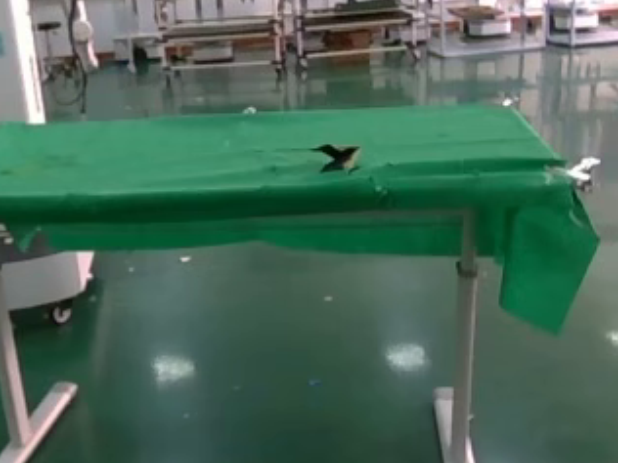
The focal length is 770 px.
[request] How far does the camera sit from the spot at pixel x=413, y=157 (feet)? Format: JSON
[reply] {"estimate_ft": 4}
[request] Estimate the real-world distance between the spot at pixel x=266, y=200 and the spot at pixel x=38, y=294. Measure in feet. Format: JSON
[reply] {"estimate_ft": 4}
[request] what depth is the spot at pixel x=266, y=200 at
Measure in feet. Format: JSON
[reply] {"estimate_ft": 4}
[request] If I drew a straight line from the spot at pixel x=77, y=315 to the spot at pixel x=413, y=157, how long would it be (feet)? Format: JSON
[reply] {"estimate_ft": 5}
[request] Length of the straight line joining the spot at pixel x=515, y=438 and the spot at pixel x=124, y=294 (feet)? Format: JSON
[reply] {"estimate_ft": 4}
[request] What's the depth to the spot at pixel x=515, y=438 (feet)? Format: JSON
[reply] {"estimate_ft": 6}
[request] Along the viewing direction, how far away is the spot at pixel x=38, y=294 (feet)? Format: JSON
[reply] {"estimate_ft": 7}
